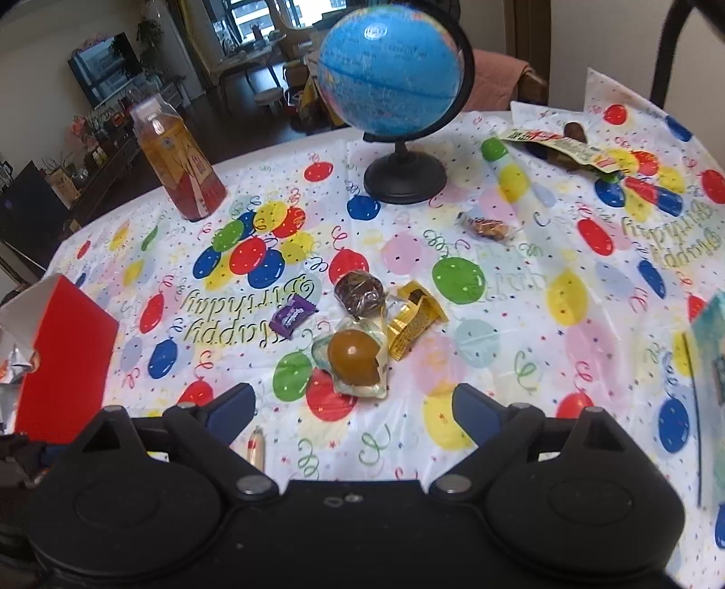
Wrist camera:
| nearest to cam (the spot at 123,68|the egg pack @ 356,358) | the egg pack @ 356,358 |
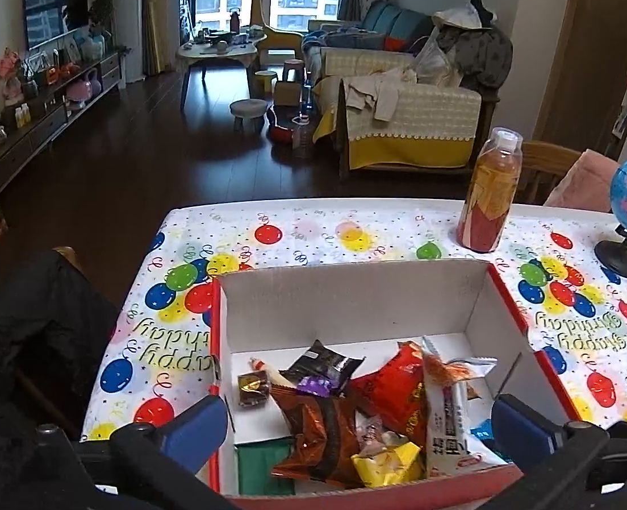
| nearest to cam (the black foil packet @ 325,368|the tall white sachet @ 447,425) | the tall white sachet |
